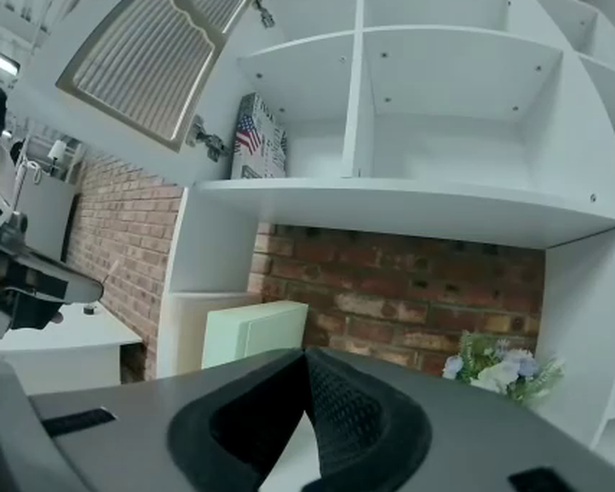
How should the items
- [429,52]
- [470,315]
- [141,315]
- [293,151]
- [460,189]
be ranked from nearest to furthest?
[460,189] → [429,52] → [470,315] → [293,151] → [141,315]

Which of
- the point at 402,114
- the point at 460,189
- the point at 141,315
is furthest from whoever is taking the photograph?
the point at 141,315

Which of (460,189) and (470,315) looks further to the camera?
(470,315)

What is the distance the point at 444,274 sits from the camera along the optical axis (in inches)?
18.33

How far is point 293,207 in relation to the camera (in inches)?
15.27

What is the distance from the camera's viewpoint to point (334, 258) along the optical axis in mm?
561

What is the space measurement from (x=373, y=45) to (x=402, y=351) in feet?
2.155

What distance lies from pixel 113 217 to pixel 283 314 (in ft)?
4.336

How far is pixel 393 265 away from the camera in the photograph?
1.670ft

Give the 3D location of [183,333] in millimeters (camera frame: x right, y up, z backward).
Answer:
(-191, -135, -301)

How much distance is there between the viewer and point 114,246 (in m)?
0.980

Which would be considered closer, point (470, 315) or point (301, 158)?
point (470, 315)

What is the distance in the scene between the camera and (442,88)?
0.367 m

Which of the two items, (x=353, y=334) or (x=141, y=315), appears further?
(x=141, y=315)

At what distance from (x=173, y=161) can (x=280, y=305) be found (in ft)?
1.072

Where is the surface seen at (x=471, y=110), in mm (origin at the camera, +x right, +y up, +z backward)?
(395, 324, -398)

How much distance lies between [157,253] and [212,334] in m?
0.748

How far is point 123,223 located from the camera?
0.975 meters

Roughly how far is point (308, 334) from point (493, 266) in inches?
19.20

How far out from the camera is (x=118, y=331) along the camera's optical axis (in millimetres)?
747

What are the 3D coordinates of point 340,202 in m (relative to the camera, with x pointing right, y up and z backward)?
(0.049, 0.065, -0.315)

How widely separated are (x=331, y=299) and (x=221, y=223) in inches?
12.74

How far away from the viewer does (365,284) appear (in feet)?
1.727
